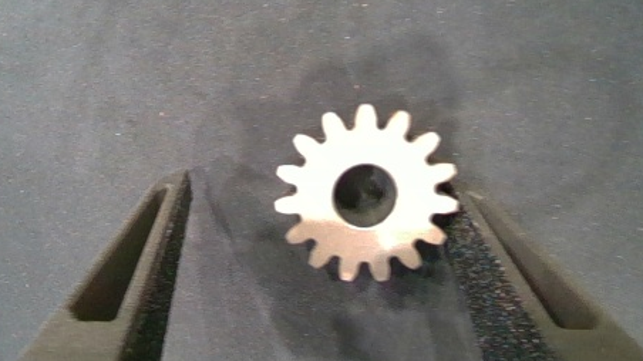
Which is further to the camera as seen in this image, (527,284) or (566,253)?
(566,253)

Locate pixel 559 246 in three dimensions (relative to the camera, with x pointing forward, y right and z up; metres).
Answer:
(0.136, 0.067, -0.019)

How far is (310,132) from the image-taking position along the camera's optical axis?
0.430 feet

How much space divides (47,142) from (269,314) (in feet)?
0.280

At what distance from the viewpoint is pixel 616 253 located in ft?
0.449

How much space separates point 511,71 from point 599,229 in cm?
5.1

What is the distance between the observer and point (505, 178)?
0.132m

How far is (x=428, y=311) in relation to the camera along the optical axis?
0.139 metres

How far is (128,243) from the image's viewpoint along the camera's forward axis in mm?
92

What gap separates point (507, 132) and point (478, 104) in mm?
11

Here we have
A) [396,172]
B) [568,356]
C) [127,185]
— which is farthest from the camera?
[127,185]

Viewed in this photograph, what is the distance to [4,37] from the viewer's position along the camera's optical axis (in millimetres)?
127

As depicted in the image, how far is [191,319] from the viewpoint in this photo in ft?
0.461

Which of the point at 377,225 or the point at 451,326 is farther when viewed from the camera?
the point at 451,326

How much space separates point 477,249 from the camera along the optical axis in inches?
4.01

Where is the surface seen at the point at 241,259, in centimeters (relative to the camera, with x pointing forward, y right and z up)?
(13.7, -2.4, -2.4)

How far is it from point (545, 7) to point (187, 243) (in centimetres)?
11.7

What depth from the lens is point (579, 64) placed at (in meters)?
0.129

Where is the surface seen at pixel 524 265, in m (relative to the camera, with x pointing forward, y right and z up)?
(0.096, 0.041, -0.017)

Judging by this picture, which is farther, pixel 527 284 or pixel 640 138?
pixel 640 138

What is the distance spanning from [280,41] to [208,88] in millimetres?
24

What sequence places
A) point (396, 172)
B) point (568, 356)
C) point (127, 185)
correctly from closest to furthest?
point (568, 356) < point (396, 172) < point (127, 185)

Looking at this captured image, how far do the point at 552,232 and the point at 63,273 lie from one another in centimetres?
14.7
